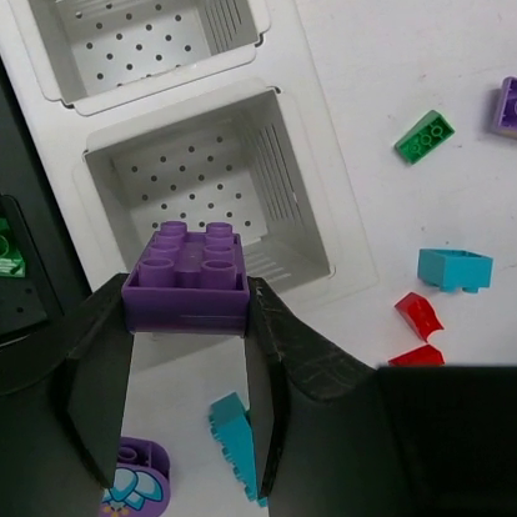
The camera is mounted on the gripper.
Suppose a half-photo thumbnail must exclude the green brick at (431, 130). Which half, left or right, should it show?
left
Which side of the green brick at (431, 130) do I put my fingers on to slide it closer to the gripper, left or right, in the camera view?
right
